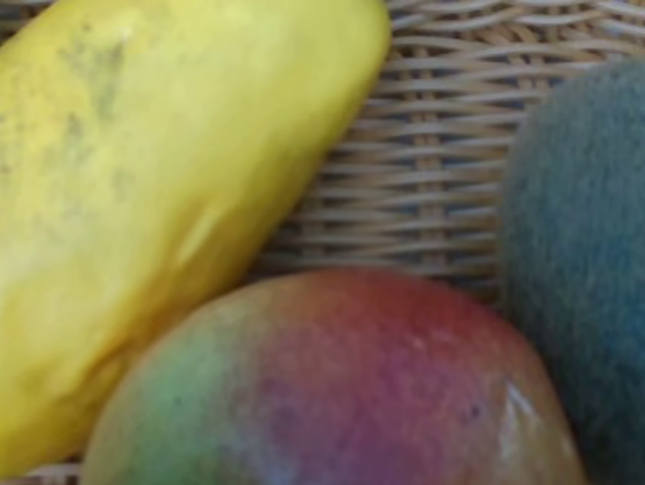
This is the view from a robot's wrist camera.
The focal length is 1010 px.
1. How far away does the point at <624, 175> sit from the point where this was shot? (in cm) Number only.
17.6
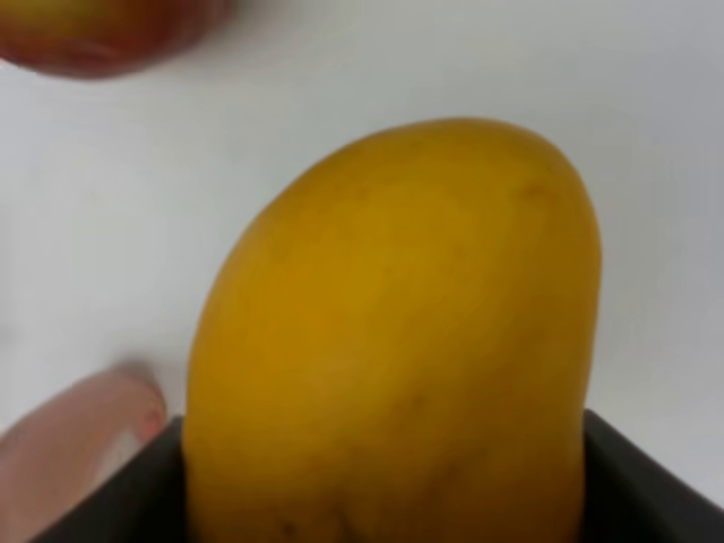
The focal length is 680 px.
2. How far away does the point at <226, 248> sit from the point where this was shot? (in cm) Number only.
21.0
